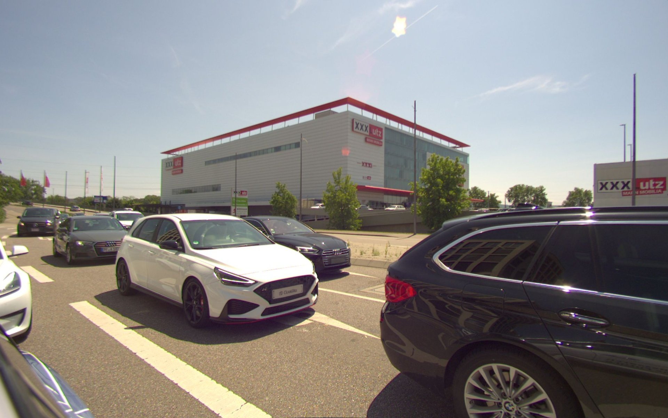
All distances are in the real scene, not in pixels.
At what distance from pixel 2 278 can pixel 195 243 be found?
2.09 meters

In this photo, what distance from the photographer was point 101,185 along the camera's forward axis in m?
73.9

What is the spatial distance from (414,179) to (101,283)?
1049 inches

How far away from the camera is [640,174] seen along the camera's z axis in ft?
92.4

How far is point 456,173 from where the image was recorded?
33.2 m

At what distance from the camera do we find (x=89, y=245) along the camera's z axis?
982 cm

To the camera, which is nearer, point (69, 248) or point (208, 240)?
point (208, 240)

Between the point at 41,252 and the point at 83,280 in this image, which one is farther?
the point at 41,252

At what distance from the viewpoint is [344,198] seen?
137 feet

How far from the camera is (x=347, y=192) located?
44895 mm

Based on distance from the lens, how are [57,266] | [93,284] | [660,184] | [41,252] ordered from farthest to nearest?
[660,184]
[41,252]
[57,266]
[93,284]

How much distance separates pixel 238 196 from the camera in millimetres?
56179

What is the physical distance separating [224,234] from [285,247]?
139 cm

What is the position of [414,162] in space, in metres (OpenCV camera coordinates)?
(7.49, -3.87, 30.49)

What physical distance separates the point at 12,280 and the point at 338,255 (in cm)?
537

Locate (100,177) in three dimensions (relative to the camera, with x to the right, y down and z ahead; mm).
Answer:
(-48431, -6288, 73554)

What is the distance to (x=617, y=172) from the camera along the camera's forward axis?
2923 centimetres

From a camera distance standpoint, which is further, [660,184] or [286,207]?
[286,207]

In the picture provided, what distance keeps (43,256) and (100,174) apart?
72685mm

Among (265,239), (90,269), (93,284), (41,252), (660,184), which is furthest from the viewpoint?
(660,184)

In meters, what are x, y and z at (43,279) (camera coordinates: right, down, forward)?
(-6.45, 1.57, 7.85)

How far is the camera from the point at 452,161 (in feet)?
115

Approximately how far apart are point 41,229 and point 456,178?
1285 inches
